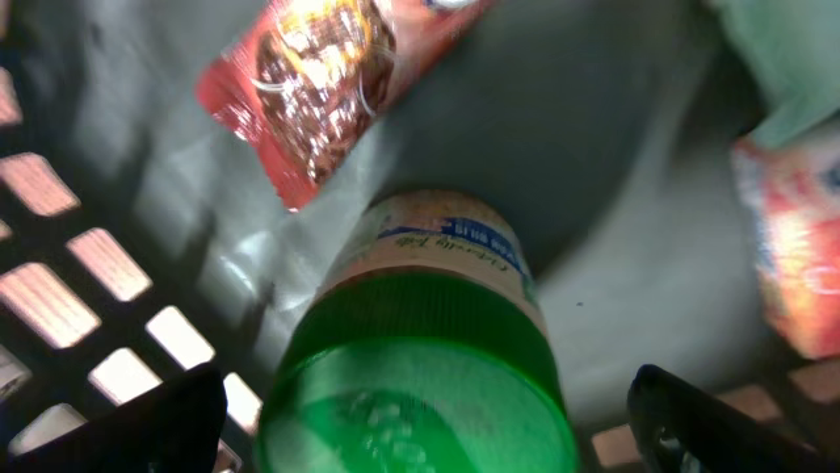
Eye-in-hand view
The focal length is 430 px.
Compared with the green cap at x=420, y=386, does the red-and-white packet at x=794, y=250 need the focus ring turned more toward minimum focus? No
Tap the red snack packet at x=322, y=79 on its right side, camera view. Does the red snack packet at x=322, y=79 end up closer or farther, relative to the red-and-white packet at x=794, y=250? Farther
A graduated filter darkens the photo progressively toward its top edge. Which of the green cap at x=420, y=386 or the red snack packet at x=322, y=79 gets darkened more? The red snack packet
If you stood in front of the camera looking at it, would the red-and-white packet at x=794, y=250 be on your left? Yes
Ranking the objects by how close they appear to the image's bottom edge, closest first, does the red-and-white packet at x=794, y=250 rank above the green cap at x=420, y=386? No
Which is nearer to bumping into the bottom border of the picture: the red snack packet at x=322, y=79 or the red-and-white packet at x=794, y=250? The red-and-white packet
